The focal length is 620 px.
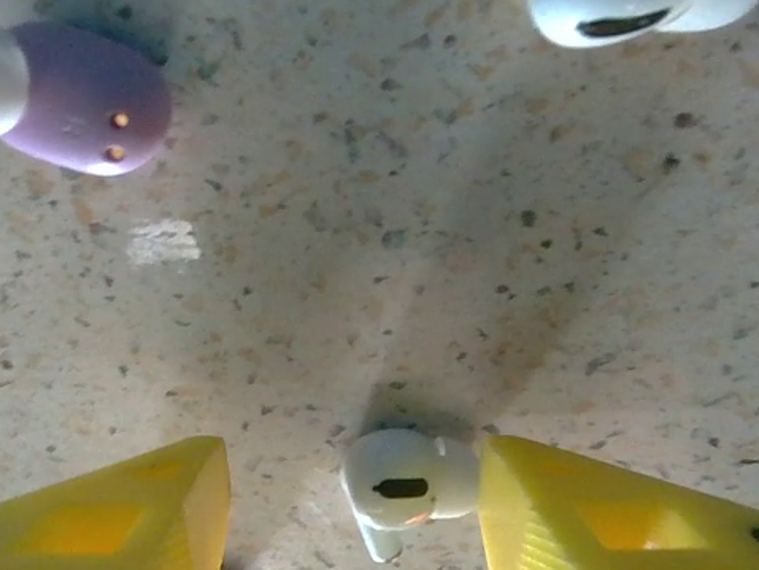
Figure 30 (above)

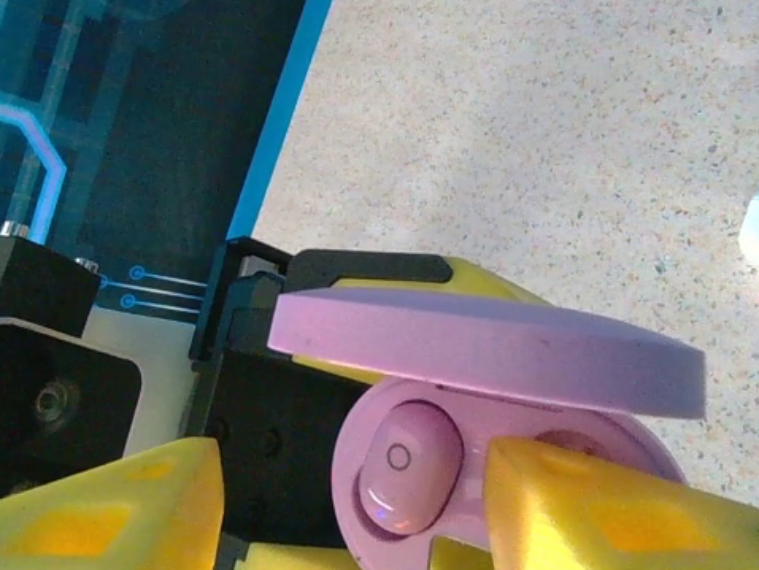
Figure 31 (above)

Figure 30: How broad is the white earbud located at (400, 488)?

1.5 centimeters

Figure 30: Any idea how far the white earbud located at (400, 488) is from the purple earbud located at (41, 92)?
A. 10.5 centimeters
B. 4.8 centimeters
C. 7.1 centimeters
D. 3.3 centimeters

C

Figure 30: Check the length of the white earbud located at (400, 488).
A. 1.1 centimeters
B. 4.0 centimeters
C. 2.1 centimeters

C

